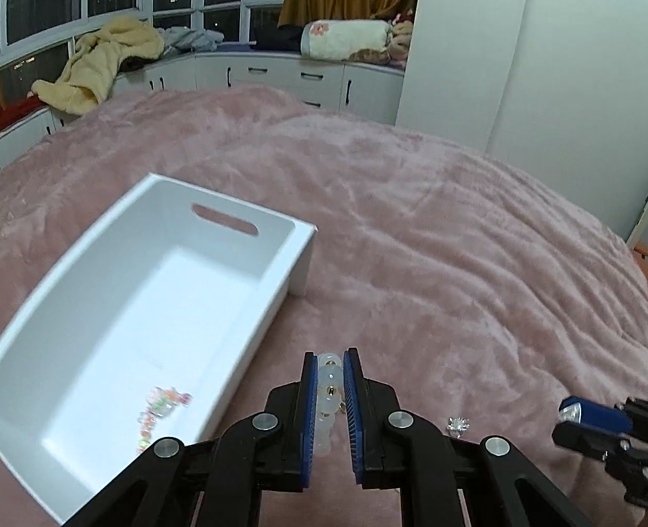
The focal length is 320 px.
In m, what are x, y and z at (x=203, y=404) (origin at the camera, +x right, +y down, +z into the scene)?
(-0.068, 0.079, 0.157)

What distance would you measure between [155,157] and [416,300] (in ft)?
1.53

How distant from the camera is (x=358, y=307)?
0.33m

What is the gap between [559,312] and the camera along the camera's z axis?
33.1 cm

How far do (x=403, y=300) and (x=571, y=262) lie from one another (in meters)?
0.32

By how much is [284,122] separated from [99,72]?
141.0 centimetres

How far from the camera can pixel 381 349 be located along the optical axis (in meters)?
0.29

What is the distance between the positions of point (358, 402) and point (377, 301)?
0.26 metres

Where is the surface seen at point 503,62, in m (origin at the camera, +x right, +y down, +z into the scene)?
(0.640, -0.737, 0.834)

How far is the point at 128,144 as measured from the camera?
0.47 metres

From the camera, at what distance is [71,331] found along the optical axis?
0.699 feet

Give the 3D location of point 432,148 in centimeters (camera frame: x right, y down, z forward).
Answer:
(23.7, -25.5, 63.5)

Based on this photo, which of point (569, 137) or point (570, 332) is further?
point (569, 137)

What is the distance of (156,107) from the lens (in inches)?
28.91

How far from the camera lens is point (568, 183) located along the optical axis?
1013 mm

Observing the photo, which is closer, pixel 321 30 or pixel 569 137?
pixel 569 137

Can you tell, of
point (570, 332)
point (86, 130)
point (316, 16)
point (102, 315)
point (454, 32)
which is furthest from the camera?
point (316, 16)

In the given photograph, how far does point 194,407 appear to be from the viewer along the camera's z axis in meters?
0.15

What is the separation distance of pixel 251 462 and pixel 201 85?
2264 mm

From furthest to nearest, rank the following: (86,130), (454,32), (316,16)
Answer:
(316,16) → (454,32) → (86,130)

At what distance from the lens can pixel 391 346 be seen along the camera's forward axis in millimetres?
297

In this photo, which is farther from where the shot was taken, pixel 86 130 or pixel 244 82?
pixel 244 82

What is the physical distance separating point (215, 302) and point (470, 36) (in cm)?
118.8
